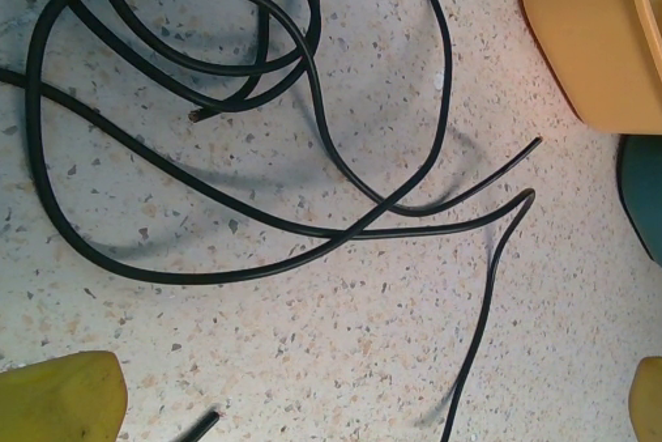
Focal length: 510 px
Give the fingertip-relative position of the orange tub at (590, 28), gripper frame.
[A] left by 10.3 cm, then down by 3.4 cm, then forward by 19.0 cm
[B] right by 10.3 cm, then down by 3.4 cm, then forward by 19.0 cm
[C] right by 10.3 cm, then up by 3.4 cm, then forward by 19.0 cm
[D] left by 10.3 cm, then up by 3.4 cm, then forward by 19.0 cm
C

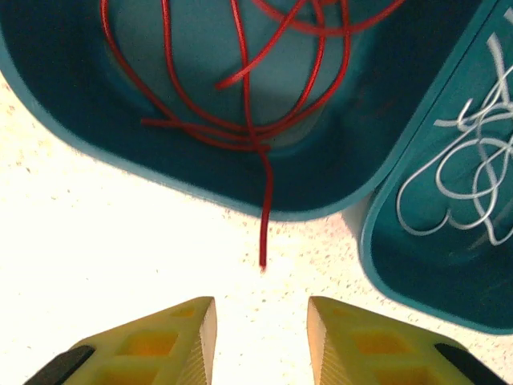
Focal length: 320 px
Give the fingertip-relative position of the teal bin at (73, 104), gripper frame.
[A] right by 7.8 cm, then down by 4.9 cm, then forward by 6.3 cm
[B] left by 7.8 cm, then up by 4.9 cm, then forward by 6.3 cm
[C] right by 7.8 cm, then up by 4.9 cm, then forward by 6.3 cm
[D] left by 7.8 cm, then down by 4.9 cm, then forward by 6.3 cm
B

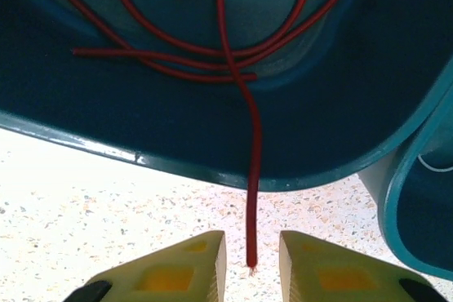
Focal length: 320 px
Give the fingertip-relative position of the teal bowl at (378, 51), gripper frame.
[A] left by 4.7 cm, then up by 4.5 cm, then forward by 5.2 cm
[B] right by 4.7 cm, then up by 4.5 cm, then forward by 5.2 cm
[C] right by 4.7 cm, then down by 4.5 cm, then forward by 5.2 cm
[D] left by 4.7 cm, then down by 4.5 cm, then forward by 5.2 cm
B

